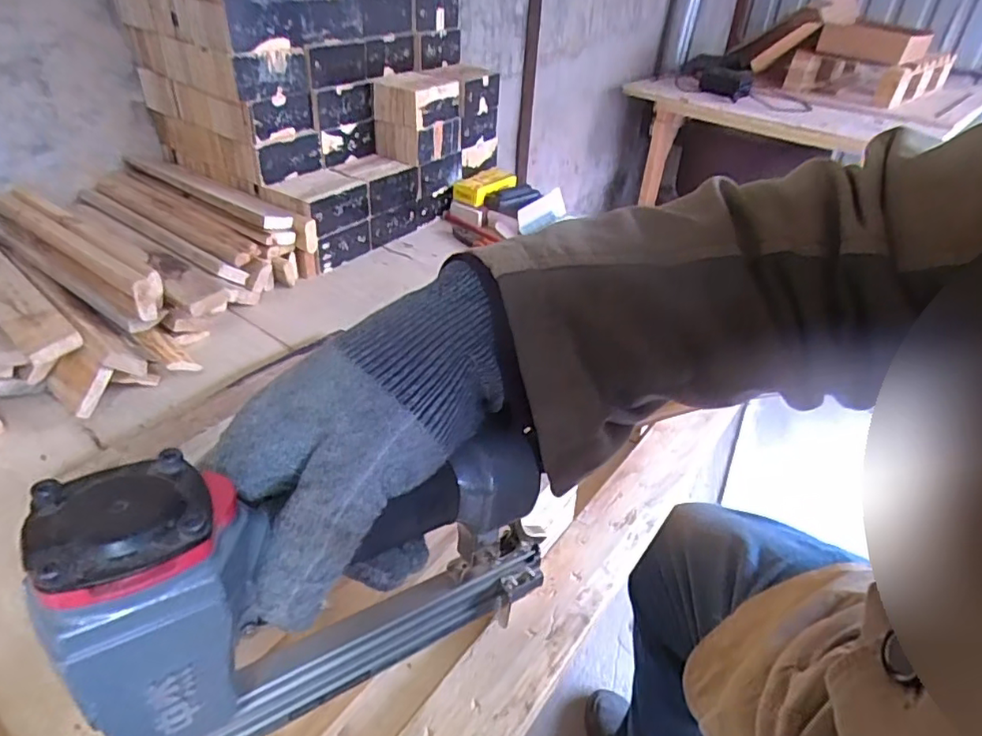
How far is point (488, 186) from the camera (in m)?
1.040
